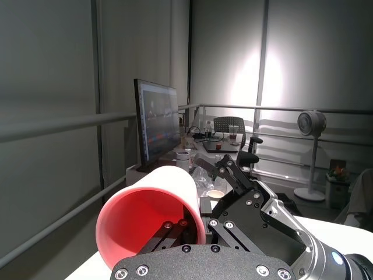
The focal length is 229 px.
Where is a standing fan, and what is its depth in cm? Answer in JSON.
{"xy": [310, 125], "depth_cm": 227.4}
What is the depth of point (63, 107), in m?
0.998
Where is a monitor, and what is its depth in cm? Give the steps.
Location: (158, 122)
Opposite edges: (155, 83), (160, 157)
Apparent size = sqrt((160 - 155)^2 + (157 - 83)^2) = 74 px
Physical size ≈ 36.4 cm
Distance from the camera = focal length * physical size / apparent size = 229 * 36.4 / 74 = 112.6 cm
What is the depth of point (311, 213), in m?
2.205
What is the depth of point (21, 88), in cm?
79.9
